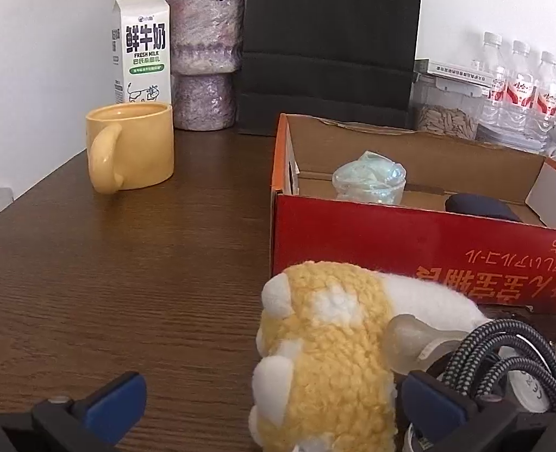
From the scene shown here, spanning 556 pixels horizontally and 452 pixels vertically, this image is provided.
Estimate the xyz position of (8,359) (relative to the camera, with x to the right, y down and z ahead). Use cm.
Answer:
(-15.4, 7.1, 18.5)

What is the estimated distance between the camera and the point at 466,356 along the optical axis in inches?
5.24

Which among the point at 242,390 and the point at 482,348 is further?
the point at 242,390

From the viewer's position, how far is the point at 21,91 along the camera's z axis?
0.70 m

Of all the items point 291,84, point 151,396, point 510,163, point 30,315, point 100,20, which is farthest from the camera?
point 100,20

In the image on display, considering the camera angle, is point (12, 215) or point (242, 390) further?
point (12, 215)

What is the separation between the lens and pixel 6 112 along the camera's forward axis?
72.2cm

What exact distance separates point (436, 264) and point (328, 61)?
429mm

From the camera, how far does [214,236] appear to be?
323mm

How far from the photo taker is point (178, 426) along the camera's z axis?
0.16 m

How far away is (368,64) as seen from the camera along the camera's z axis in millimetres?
562

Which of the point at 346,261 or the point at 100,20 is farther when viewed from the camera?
the point at 100,20

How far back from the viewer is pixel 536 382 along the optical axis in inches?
5.49

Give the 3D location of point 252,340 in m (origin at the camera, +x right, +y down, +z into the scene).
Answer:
(-0.014, 0.063, 0.219)

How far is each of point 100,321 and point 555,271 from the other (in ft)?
0.98

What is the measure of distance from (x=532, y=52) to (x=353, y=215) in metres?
0.67

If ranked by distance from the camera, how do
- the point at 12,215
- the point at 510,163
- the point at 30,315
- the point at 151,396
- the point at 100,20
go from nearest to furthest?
1. the point at 151,396
2. the point at 30,315
3. the point at 12,215
4. the point at 510,163
5. the point at 100,20

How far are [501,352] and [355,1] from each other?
540 mm

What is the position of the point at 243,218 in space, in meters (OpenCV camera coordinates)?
(-0.030, -0.006, 0.353)

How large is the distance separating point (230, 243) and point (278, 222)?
0.10 m

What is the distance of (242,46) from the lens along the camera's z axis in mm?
589

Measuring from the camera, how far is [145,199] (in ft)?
1.25

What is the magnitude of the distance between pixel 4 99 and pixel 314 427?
917 mm
